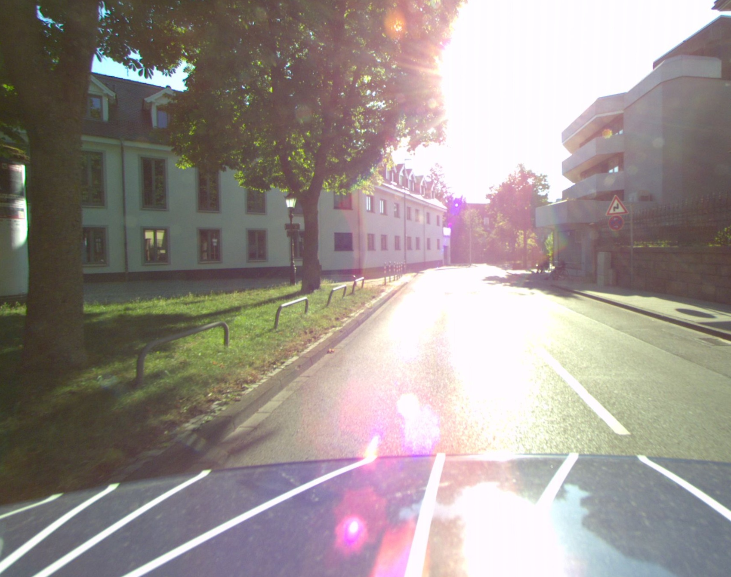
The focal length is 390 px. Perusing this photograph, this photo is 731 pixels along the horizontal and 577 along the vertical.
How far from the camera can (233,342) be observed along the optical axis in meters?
7.20

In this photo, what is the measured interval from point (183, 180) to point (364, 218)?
10942mm

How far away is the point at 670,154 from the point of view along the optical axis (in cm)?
1968

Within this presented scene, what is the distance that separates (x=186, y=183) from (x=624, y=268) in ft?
73.7

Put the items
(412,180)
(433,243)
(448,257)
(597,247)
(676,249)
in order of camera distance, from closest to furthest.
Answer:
(676,249), (597,247), (412,180), (433,243), (448,257)

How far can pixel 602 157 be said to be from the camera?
88.8 feet

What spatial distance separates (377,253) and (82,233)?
16.8 meters

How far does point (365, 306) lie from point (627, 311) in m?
7.35

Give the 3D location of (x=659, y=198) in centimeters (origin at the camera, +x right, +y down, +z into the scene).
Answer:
(1795, -539, 2056)

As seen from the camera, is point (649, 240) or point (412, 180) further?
point (412, 180)

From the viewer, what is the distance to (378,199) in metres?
30.3

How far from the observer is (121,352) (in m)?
6.59

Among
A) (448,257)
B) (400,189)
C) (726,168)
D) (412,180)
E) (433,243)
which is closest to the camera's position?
(726,168)

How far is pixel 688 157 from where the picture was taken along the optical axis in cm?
1916

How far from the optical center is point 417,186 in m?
41.9

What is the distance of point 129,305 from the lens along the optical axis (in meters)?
12.1

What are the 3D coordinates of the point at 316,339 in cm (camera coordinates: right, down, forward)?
(-77, 89, 735)

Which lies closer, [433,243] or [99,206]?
[99,206]

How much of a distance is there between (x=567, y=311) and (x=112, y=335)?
32.9 feet

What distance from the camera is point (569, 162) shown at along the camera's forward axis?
103 ft

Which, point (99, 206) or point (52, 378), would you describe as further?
point (99, 206)

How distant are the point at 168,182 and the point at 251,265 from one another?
238 inches

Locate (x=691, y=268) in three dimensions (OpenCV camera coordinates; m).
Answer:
(9.48, -0.53, 9.78)
